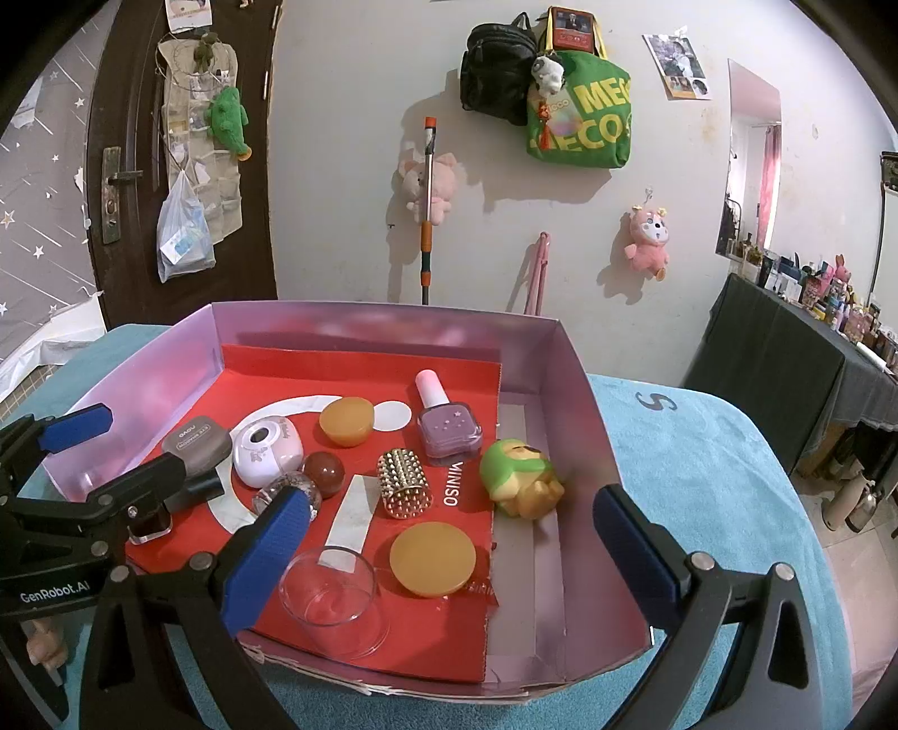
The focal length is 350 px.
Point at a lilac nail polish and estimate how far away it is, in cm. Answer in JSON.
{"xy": [447, 430], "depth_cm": 20.5}
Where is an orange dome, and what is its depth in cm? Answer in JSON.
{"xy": [347, 421], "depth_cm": 21.6}
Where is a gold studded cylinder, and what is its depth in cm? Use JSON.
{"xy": [404, 483], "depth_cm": 16.6}
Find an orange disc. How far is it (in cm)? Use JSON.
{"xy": [433, 559], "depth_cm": 13.6}
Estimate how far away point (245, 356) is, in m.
0.27
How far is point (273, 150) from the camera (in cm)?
97.2
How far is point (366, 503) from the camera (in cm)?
18.1
